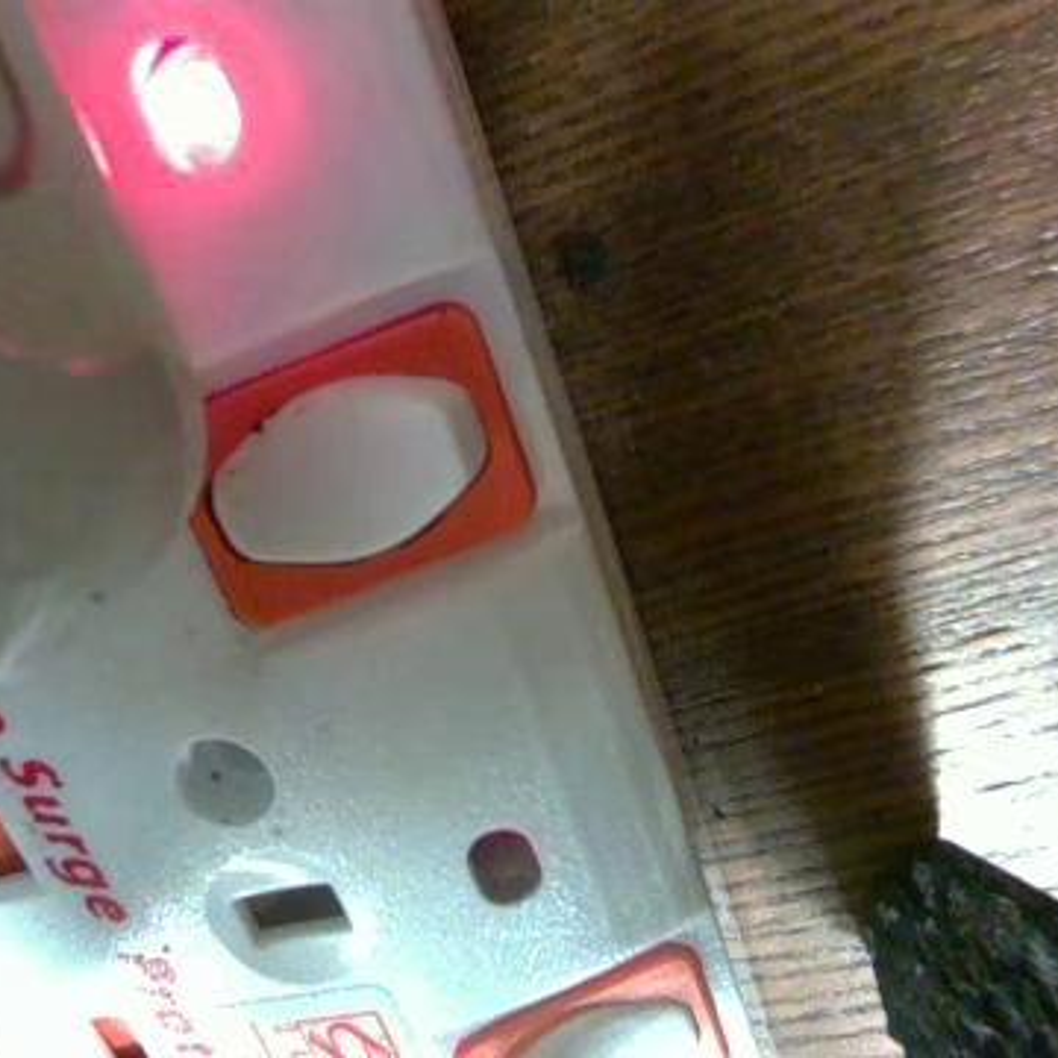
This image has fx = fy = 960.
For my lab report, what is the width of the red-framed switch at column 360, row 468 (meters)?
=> 0.015
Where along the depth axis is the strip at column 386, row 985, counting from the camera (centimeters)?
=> 7.5
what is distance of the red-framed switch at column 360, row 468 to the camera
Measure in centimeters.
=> 6.0
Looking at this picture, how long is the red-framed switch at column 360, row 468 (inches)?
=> 0.9
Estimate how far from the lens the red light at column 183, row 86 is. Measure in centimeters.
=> 5.4
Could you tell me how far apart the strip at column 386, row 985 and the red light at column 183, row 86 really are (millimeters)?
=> 66
